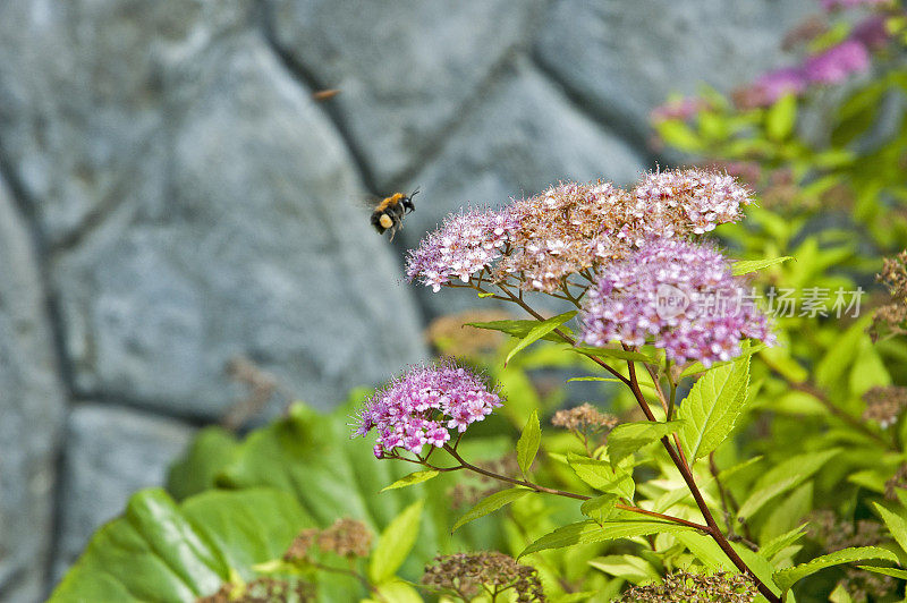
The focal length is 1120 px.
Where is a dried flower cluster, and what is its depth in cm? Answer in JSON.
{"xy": [574, 230], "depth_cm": 31.0}
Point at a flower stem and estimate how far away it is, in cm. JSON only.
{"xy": [567, 494], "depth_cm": 31.1}
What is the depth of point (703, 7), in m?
0.750
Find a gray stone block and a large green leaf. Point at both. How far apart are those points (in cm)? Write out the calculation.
Gray stone block: pixel (237, 255), depth ≈ 77.4 cm
Large green leaf: pixel (348, 481), depth ≈ 54.2 cm
Offset across the image ≈ 15.5 cm
Depth offset = 77.4 − 54.2 = 23.2 cm
Total distance = √(offset across the image² + depth offset²) = √(15.5² + 23.2²) = 27.9 cm
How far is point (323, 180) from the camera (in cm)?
77.3
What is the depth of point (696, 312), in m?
0.280
